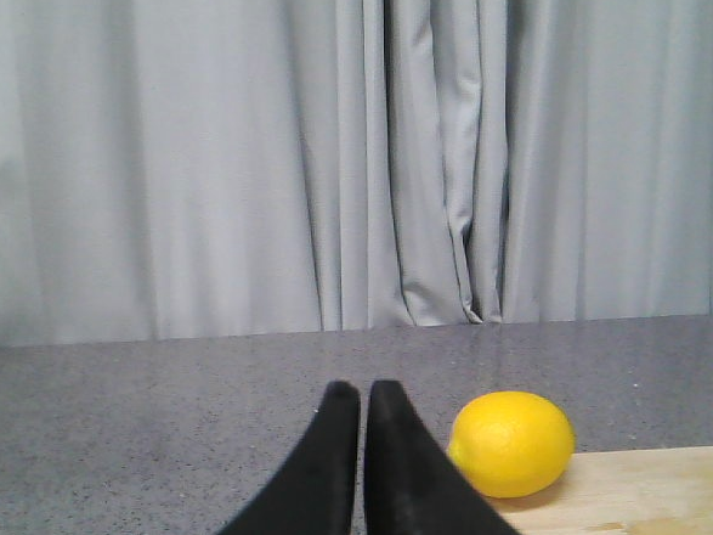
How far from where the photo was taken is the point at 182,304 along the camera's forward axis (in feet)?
2.399

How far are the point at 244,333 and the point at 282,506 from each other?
68.5 cm

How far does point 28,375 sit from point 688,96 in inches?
31.94

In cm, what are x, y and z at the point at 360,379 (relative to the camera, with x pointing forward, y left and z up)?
(61.4, -0.4, -11.5)

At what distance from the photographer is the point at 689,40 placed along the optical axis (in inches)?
27.80

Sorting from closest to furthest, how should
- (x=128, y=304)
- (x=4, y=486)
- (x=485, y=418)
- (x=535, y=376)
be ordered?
(x=485, y=418) → (x=4, y=486) → (x=535, y=376) → (x=128, y=304)

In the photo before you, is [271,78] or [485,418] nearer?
[485,418]

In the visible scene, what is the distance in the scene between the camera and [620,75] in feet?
2.456

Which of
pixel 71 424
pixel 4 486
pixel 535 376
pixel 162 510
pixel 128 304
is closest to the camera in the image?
pixel 162 510

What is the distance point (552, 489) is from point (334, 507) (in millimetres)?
385

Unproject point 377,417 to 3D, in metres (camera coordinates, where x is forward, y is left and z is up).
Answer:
(0.094, -0.003, -0.023)

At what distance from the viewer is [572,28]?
715 millimetres

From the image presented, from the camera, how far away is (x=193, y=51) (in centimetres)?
66.2

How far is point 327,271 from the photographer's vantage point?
742 millimetres

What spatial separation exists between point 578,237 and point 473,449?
1.595 ft

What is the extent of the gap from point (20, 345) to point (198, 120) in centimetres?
33.2

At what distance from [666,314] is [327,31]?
0.572 m

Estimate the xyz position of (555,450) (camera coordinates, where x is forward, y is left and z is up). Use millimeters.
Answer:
(382, -126, -115)

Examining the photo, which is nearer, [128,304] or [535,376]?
[535,376]

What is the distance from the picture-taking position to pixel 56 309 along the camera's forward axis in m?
0.702

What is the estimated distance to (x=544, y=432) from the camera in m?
0.382

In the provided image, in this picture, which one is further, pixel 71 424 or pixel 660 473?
pixel 71 424

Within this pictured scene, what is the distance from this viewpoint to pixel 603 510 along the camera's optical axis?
15.36 inches
